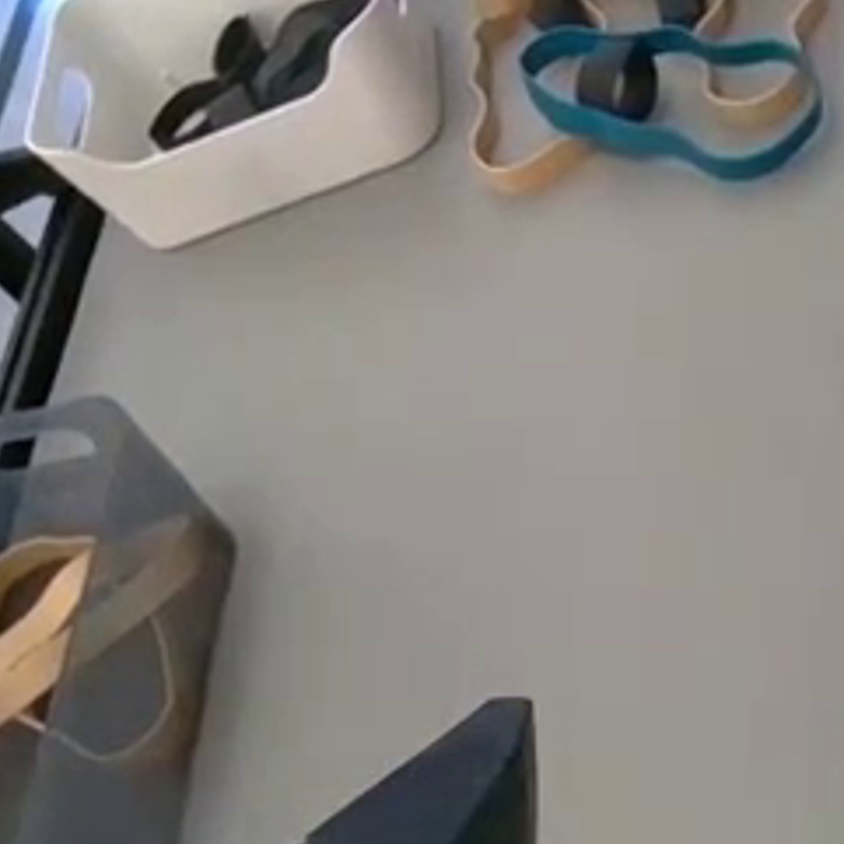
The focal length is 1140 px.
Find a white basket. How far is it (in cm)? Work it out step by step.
Position in the image: (344, 138)
Endpoints: (33, 146), (407, 4)
Span in the image = sqrt((407 - 33)**2 + (146 - 4)**2) = 400 px
Actual span ~ 20.3 cm
Distance from the camera = focal length * actual span / span in the image = 1140 * 20.3 / 400 = 57.9 cm
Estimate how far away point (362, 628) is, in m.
0.45
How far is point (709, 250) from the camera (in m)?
0.48
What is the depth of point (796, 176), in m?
0.48
